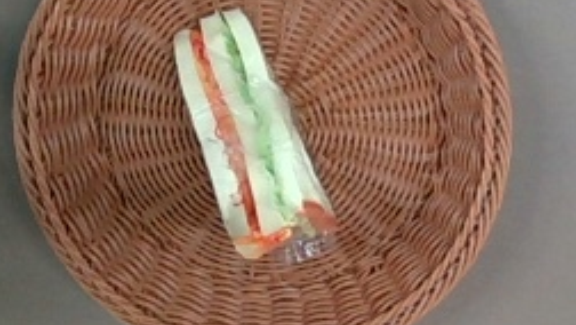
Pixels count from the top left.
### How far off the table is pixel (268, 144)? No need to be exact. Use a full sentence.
Measured up from the table, pixel (268, 144) is at 9 cm.

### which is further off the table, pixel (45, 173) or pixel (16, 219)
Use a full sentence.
Of pixel (45, 173) and pixel (16, 219), pixel (45, 173) is higher.

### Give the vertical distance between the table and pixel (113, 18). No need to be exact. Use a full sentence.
Measured up from the table, pixel (113, 18) is at 2 cm.

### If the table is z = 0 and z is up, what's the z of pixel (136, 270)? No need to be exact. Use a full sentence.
Pixel (136, 270) is 4 cm above the table.

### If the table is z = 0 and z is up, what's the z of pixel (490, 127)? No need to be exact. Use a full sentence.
Relative to the table, the height of pixel (490, 127) is 6 cm.

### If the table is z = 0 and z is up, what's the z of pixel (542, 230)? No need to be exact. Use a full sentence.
Pixel (542, 230) is 0 cm above the table.

